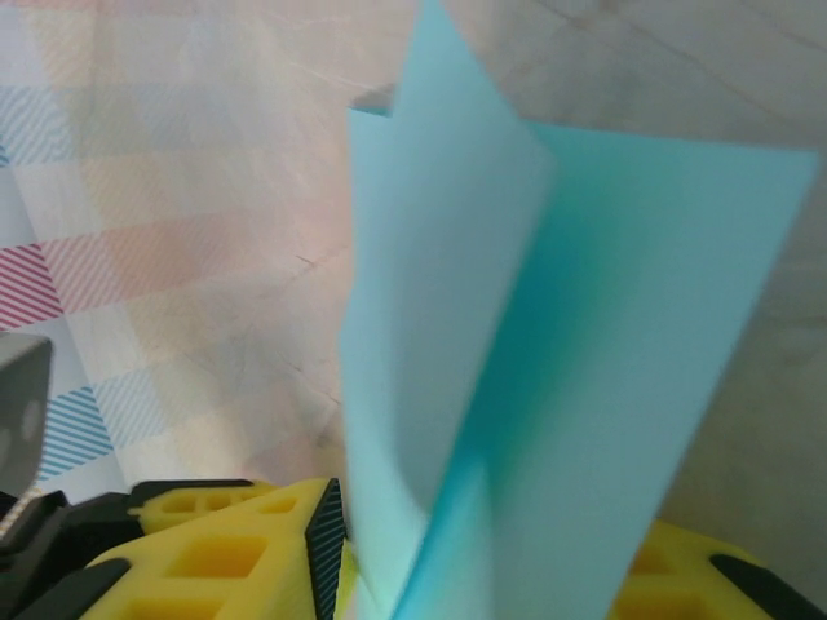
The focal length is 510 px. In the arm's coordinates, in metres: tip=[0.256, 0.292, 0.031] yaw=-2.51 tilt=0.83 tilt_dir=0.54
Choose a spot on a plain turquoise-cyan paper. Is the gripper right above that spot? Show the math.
Plain turquoise-cyan paper: at (561, 278)
Going straight down, the gripper lands at: (487, 454)
Offset right in the picture ≈ 0.017 m
Offset up in the picture ≈ 0.045 m
Picture right, in the arm's axes = (cos(yaw), sin(yaw)) = (cos(-2.51), sin(-2.51)) = (-0.807, -0.590)
Picture up, in the arm's axes = (-sin(yaw), cos(yaw)) = (0.590, -0.807)
Move = offset right · picture right + offset up · picture up = 0.017 · (-0.807, -0.590) + 0.045 · (0.590, -0.807) = (0.013, -0.046) m
Goal = tip + move = (0.256, 0.292) + (0.013, -0.046) = (0.269, 0.246) m
Distance to move = √(0.013² + (-0.046)²) = 0.048 m
Lined up (within 0.02 m)? 0.048 ≥ 0.02, so no
